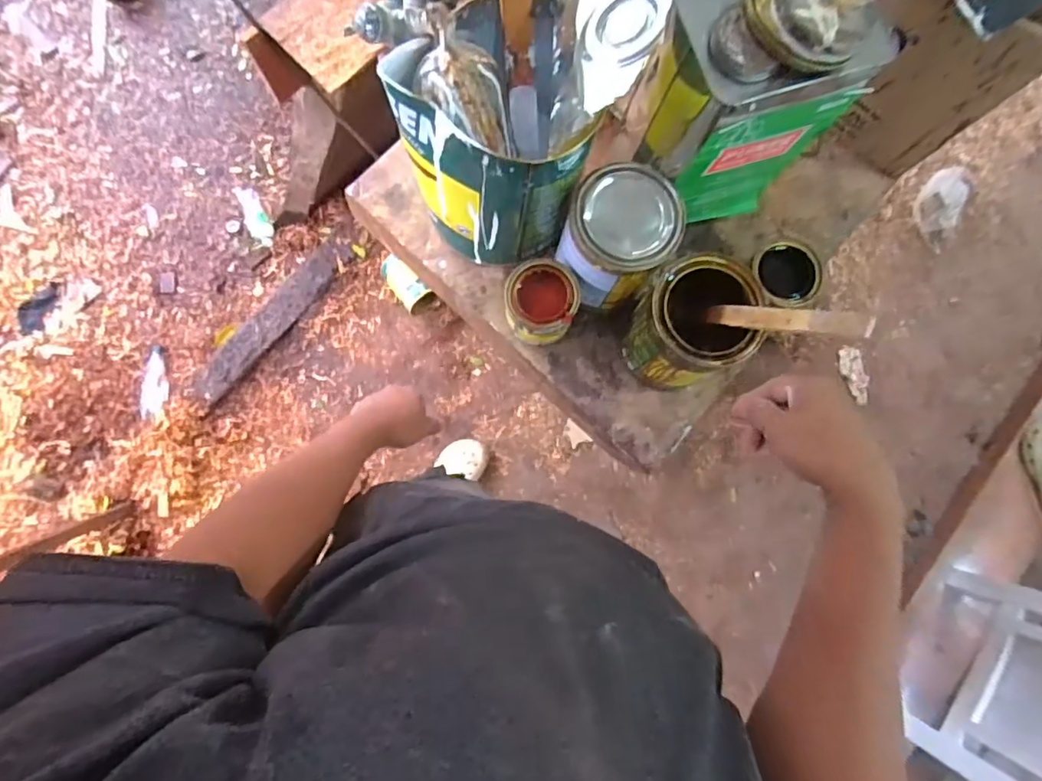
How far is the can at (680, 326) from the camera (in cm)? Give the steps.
Edges: (624, 337), (765, 337)
Actual size ≈ 14.1 cm
Apparent size = 765 - 624 = 141 px
Focal length ≈ 550 px
Distance from the camera = focal length × actual size / apparent size = 550 × 14.1 / 141 = 55.0 cm
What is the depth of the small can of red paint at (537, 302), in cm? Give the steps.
Edges: (541, 258), (541, 345)
Actual size ≈ 9.1 cm
Apparent size = 345 - 258 = 87 px
Distance from the camera = focal length × actual size / apparent size = 550 × 9.1 / 87 = 57.5 cm
